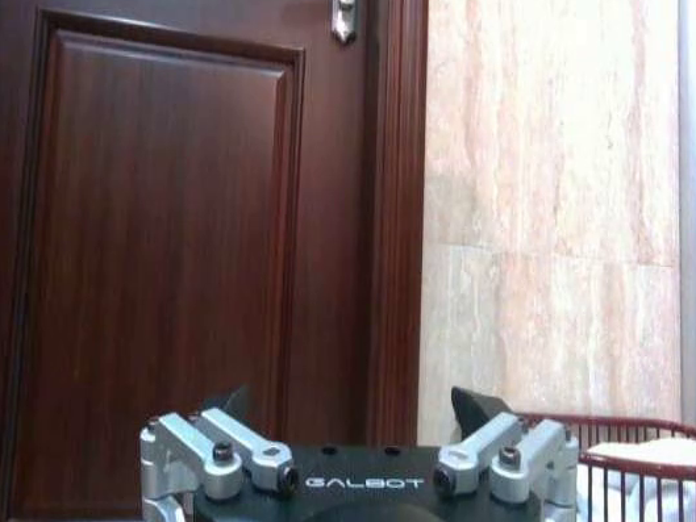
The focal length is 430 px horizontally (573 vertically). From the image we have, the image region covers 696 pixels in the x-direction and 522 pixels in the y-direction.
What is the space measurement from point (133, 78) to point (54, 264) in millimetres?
271

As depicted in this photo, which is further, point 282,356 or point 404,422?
point 282,356

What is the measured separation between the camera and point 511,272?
726 mm

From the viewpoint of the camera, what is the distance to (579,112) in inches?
30.48

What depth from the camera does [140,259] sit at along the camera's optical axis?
70.9 cm

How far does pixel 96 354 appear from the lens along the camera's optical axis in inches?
27.15

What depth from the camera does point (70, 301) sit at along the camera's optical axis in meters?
0.68

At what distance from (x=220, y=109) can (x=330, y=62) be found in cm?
21.3

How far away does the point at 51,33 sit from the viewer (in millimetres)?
694

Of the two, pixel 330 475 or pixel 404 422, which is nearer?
pixel 330 475

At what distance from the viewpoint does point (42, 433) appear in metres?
0.67

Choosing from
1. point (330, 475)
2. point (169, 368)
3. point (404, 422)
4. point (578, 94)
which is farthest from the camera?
point (578, 94)

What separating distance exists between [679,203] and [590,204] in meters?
0.19

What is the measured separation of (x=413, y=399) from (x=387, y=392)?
0.04 meters

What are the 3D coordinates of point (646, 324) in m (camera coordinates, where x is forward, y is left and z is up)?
(0.774, -0.525, -0.083)

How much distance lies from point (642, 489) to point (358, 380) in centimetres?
39.4

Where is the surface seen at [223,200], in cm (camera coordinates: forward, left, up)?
(74.2, 22.1, 8.0)

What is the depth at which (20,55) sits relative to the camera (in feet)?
2.23

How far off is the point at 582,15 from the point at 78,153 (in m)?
0.91

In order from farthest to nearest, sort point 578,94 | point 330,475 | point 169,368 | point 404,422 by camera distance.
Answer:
point 578,94
point 169,368
point 404,422
point 330,475

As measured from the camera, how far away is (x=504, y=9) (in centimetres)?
75.6

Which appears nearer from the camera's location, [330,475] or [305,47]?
[330,475]

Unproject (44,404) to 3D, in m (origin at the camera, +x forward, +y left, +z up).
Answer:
(0.670, 0.496, -0.175)
